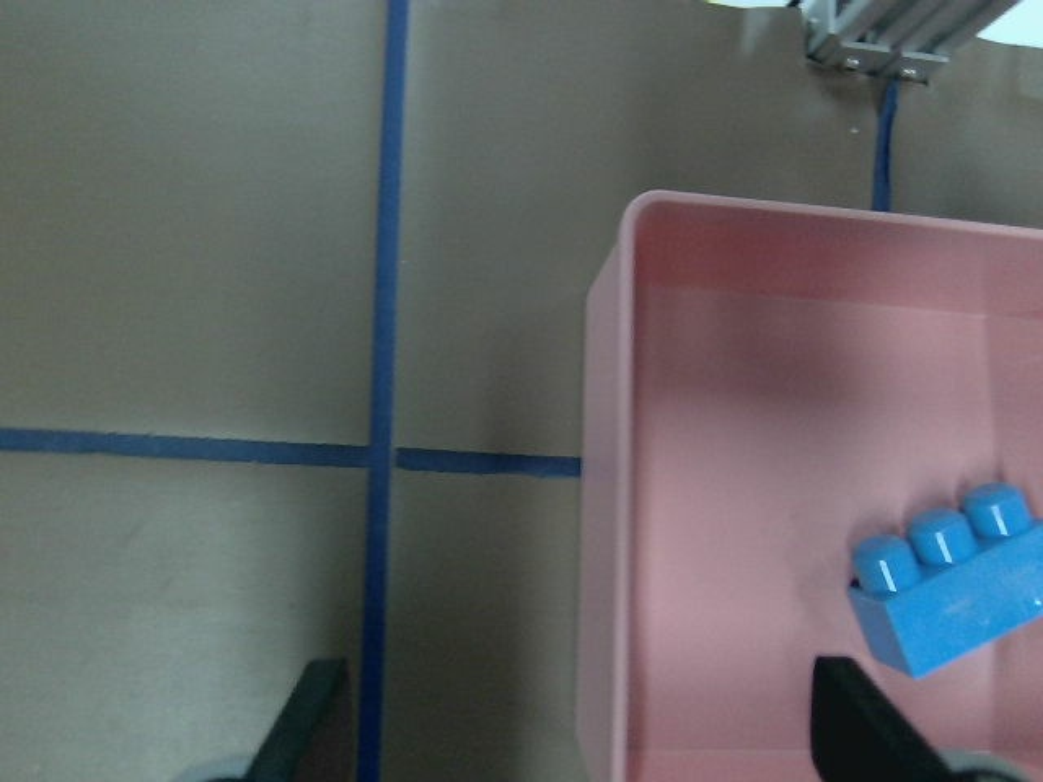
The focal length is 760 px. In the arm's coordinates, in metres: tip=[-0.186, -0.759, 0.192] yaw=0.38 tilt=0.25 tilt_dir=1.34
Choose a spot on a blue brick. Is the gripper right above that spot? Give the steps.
Blue brick: pixel (968, 587)
Going straight down, the gripper lands at: (496, 557)
Error right in the image ≈ 0.211 m
Error up in the image ≈ -0.016 m
Image right, in the arm's axes = (cos(yaw), sin(yaw)) = (cos(0.38), sin(0.38)) = (0.929, 0.371)
Image up, in the arm's axes = (-sin(yaw), cos(yaw)) = (-0.371, 0.929)
Move = error right × image right + error up × image up = 0.211 × (0.929, 0.371) + (-0.016) × (-0.371, 0.929) = (0.202, 0.063) m
New position = tip + move = (-0.186, -0.759) + (0.202, 0.063) = (0.016, -0.696) m
Distance to move = √(0.202² + 0.063²) = 0.212 m
Lined up (within 0.02 m)? 0.212 ≥ 0.02, so no
